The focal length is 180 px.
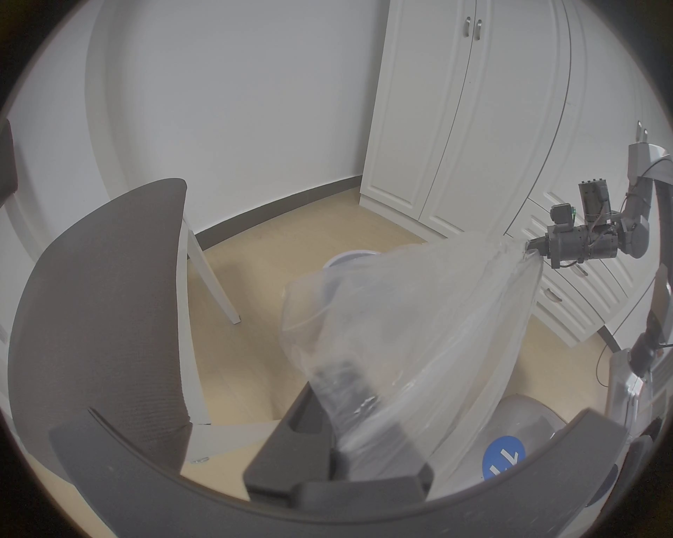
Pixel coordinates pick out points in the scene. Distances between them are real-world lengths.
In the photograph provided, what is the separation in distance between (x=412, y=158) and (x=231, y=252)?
0.94 metres

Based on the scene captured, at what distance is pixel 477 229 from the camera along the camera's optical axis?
0.69 meters

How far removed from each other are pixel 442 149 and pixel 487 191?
26.4 centimetres

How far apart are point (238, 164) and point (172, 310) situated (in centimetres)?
77.7

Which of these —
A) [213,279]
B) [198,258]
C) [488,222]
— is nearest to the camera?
[198,258]

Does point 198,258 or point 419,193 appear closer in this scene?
point 198,258

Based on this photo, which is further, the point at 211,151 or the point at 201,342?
the point at 211,151

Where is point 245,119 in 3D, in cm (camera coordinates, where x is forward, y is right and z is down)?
(53.3, -34.9, -58.0)

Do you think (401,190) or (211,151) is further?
(401,190)

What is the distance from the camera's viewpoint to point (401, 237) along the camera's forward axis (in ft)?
3.05

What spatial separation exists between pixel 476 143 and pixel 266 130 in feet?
2.85

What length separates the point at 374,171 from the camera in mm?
922

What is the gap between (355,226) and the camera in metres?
0.96

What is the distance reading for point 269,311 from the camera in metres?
0.57

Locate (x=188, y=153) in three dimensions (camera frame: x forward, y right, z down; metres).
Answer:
(0.460, -0.520, -0.406)

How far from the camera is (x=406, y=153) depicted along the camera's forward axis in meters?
0.75

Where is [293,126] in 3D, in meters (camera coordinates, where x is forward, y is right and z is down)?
(0.694, -0.198, -0.661)

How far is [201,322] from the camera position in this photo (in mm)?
500

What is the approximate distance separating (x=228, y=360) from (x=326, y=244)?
599mm

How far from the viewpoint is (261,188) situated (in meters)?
0.79

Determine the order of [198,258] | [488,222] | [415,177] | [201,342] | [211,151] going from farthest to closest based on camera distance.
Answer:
[415,177]
[488,222]
[211,151]
[201,342]
[198,258]

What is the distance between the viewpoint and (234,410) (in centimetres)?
35.1

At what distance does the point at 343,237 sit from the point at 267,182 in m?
0.46
